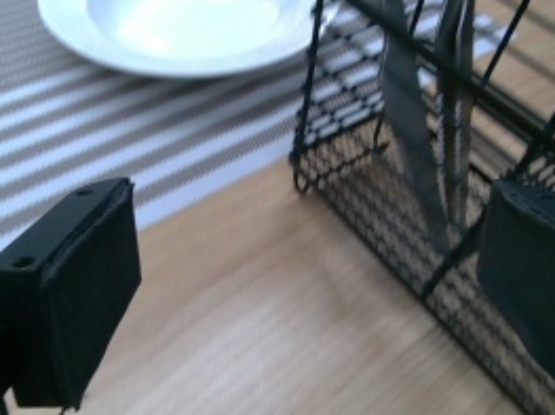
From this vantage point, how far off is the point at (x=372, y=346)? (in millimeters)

approximately 209mm

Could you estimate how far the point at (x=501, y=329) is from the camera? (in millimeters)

approximately 212mm

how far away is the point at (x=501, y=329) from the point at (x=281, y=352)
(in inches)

approximately 4.1in

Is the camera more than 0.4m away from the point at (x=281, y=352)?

no

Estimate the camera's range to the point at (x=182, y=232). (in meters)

approximately 0.241m

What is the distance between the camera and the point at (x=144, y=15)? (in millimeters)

approximately 351mm

